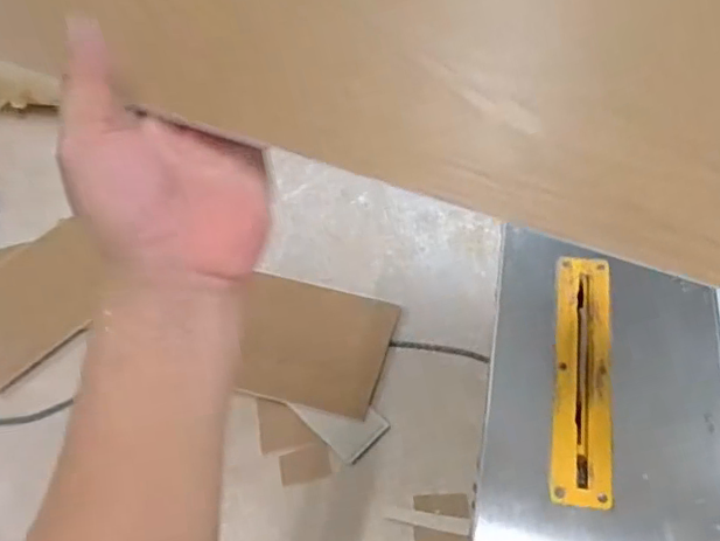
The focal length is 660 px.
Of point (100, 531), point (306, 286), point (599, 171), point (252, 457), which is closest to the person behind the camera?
point (100, 531)

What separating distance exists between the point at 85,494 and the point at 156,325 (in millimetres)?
79

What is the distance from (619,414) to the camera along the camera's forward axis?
1.787 ft

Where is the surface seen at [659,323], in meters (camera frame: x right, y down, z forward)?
(0.305, 0.053, 0.636)

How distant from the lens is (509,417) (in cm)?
54.9

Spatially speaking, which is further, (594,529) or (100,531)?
(594,529)

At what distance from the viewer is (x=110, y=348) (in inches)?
12.23

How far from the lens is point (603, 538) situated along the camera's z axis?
0.48 meters

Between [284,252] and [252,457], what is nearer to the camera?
[252,457]

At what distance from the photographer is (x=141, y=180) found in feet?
1.05

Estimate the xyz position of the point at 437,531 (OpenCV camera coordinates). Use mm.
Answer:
(94, 314, 774)

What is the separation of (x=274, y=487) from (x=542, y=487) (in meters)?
0.41

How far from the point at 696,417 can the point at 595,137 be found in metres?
0.34

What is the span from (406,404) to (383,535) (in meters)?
0.17

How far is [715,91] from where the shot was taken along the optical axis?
602 mm

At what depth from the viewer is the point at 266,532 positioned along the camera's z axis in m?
0.78

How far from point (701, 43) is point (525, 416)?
1.273 feet

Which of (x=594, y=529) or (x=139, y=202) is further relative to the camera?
(x=594, y=529)

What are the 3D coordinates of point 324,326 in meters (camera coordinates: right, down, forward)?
(-0.045, 0.078, 0.921)

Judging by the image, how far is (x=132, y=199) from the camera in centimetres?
31.6

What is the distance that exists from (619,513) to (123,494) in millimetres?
373

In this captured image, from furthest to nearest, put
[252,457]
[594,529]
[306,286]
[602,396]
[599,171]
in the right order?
1. [306,286]
2. [252,457]
3. [599,171]
4. [602,396]
5. [594,529]

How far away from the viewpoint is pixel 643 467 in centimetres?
51.4
